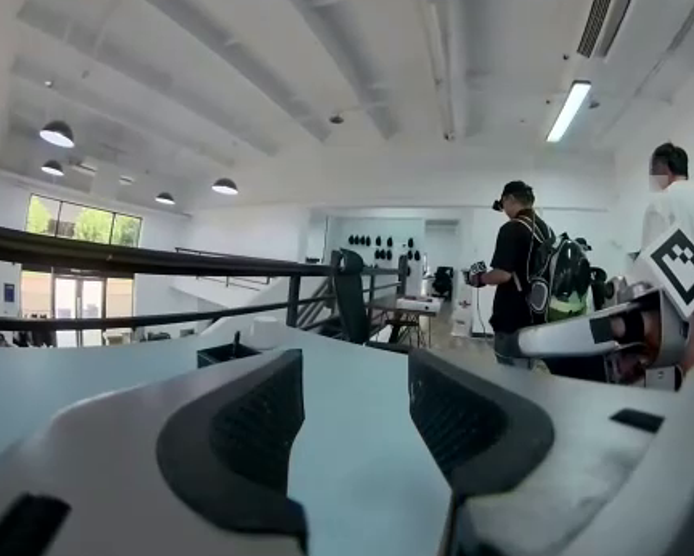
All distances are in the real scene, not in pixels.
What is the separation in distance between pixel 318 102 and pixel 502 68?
3065mm

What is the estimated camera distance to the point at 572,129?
8.463ft

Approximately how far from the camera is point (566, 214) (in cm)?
311.5

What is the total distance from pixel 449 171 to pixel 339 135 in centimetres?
252.2

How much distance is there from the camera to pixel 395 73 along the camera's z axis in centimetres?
268.7

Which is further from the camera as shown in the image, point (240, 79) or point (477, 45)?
point (240, 79)

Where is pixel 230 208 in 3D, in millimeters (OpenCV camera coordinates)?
(-3345, -1897, 6398)

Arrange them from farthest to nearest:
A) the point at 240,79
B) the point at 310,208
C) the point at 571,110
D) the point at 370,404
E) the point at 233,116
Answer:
the point at 310,208, the point at 233,116, the point at 240,79, the point at 571,110, the point at 370,404

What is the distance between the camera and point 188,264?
0.84 metres

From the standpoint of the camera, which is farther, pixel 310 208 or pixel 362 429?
pixel 310 208

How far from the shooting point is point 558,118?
1931mm

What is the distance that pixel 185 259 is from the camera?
2.752 feet

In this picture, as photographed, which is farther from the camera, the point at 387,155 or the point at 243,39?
the point at 387,155

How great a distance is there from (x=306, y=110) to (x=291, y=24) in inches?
78.07

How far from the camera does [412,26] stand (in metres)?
1.82

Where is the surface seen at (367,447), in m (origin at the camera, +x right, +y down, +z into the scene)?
(0.030, 0.288, 0.382)

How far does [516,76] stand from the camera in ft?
6.82

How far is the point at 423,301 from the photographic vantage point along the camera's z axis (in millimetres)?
1918

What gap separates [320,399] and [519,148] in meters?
4.97

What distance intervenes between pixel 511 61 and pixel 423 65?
119.2 centimetres

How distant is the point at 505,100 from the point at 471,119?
745mm

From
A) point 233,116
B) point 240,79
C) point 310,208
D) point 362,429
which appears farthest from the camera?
point 310,208

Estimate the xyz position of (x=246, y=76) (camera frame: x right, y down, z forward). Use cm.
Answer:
(-163.1, -303.7, 283.6)
